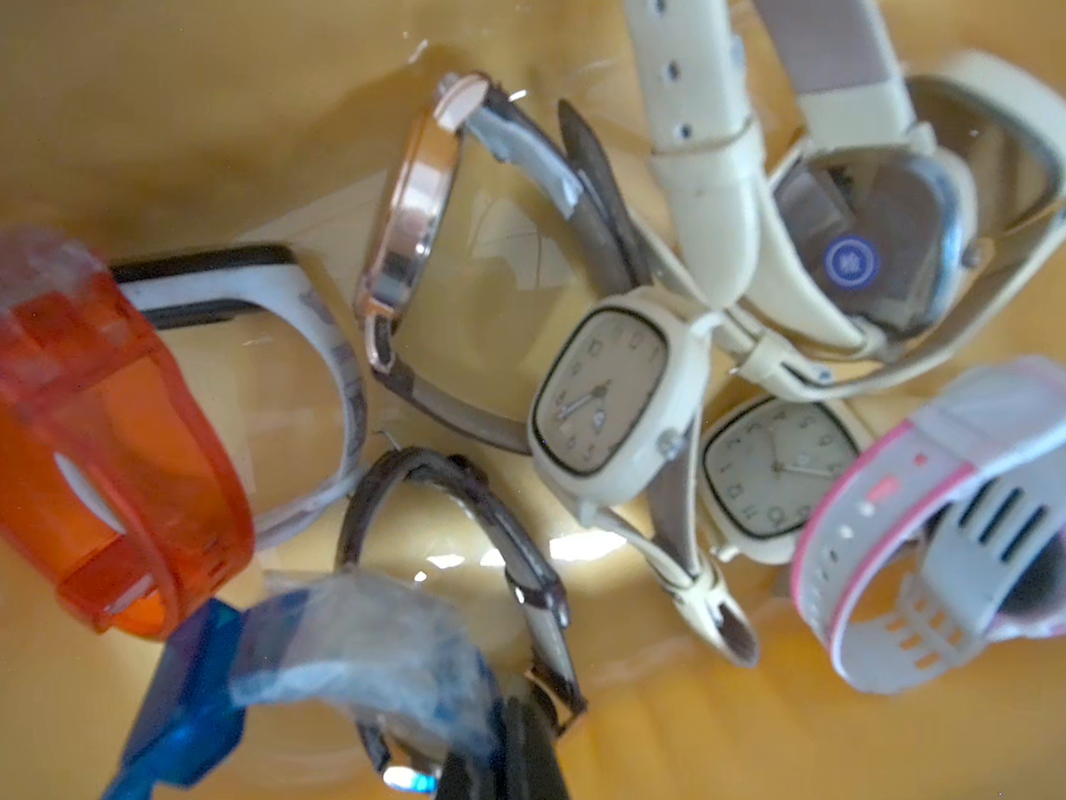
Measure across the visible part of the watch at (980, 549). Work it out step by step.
Physical span ≈ 4.5 cm
Edge pixels: (930, 402), (1011, 636)
Span in pixels = sqrt((1011 - 930)^2 + (636 - 402)^2) = 248 px
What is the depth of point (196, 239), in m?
0.117
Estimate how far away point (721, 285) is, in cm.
9.9
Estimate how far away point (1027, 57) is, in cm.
8.9
